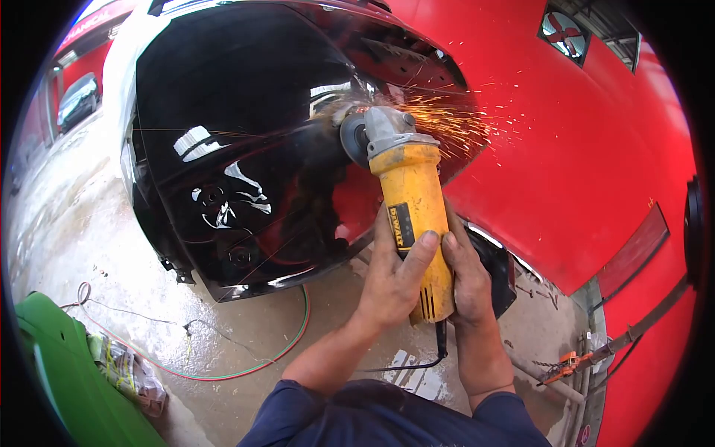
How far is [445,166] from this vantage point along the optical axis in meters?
0.49

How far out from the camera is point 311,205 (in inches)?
10.90

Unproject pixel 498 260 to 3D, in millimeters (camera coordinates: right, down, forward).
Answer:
(1534, 290, 2060)

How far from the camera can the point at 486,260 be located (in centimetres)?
202.7

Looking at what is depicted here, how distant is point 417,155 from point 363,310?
0.17 meters

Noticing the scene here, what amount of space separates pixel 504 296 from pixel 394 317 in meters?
2.20

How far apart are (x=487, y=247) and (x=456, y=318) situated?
2251 millimetres

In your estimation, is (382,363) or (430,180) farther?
(382,363)

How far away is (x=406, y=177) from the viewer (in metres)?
0.22

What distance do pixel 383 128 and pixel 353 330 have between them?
0.23 m

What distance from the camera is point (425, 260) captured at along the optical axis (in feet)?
0.69

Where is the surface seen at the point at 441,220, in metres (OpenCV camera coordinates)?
(0.093, -0.013, 0.230)

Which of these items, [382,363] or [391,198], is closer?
[391,198]

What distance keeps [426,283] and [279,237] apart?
17.4 cm

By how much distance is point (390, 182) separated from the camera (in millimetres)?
234

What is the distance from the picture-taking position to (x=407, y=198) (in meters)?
0.22

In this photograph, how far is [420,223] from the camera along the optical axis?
8.76 inches

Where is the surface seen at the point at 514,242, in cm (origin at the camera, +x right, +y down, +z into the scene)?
(203.5, 11.6, 236.9)

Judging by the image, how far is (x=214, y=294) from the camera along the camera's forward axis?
0.731ft

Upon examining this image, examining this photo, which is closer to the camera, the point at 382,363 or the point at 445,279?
the point at 445,279

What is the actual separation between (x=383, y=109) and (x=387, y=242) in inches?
6.06
